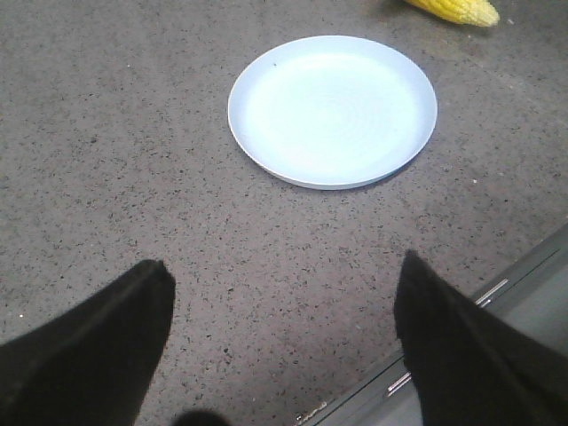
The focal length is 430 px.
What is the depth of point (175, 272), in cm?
32.3
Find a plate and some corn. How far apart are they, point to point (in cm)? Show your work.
Plate: pixel (332, 111), depth ~ 40.1 cm
Corn: pixel (466, 15), depth ~ 43.9 cm
Difference in the image plane ~ 17.2 cm
Depth difference = 43.9 - 40.1 = 3.8 cm
Straight-line distance = sqrt(difference in the image plane**2 + depth difference**2) = sqrt(17.2**2 + 3.8**2) = 17.6 cm
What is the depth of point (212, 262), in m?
0.33
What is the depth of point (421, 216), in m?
0.34
